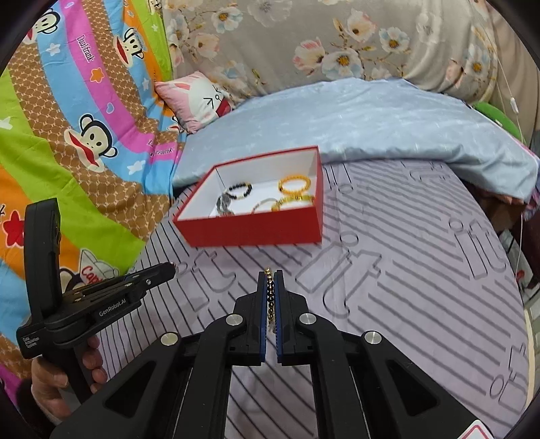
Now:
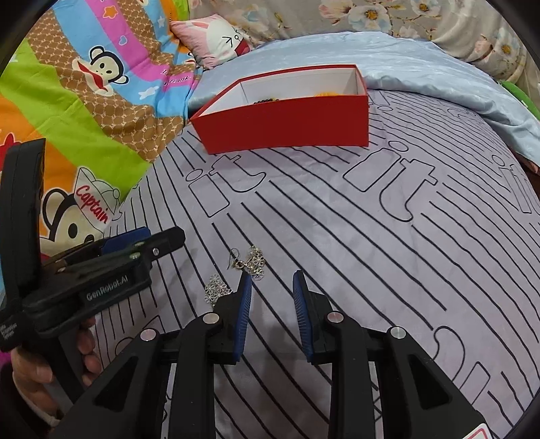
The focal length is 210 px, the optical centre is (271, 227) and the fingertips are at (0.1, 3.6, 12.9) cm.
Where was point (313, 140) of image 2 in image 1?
[274, 241]
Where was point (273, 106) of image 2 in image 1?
[239, 219]
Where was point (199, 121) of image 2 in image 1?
[179, 223]
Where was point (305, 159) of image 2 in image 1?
[266, 262]
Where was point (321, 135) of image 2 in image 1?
[279, 238]
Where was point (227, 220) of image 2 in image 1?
[208, 315]
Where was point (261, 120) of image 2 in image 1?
[229, 228]
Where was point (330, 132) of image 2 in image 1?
[288, 234]
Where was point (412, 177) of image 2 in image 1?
[356, 272]
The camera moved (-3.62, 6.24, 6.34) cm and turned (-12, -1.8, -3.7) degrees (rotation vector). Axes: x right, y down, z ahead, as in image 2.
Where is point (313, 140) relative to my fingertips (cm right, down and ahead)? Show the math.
Same point in image 1: (274, 241)
Lens distortion: too large to triangulate
Estimated depth ≈ 23.2 cm
Right of the camera ≈ 5.0 cm
Down from the camera ≈ -10.4 cm
Offset = (right, down, depth) − fingertips = (5.0, -10.4, 23.2) − (0.1, 3.6, 12.9) = (4.9, -14.0, 10.3) cm
Would closing now pinch that exact spot? no
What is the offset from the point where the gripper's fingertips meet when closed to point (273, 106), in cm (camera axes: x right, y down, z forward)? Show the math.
Same point in image 1: (239, 219)
Lens distortion: too large to triangulate
Estimated depth ≈ 20.4 cm
Right of the camera ≈ 0.3 cm
Down from the camera ≈ -13.3 cm
Offset = (right, down, depth) − fingertips = (0.3, -13.3, 20.4) − (0.1, 3.6, 12.9) = (0.2, -16.9, 7.5) cm
Would closing now pinch that exact spot? no
